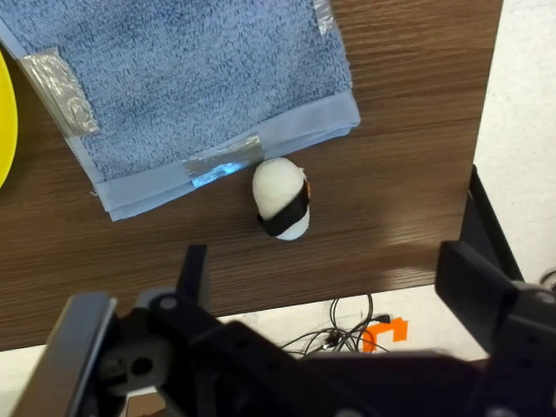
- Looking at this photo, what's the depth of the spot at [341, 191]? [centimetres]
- About 31.4 cm.
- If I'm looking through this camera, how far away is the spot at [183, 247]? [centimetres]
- Close to 31.0 cm.
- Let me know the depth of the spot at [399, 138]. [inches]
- Approximately 11.9 in.
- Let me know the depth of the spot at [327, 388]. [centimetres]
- It's roughly 7.7 cm from the lens.
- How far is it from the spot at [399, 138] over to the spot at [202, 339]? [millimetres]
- roughly 244 mm
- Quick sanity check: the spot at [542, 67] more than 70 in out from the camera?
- No.
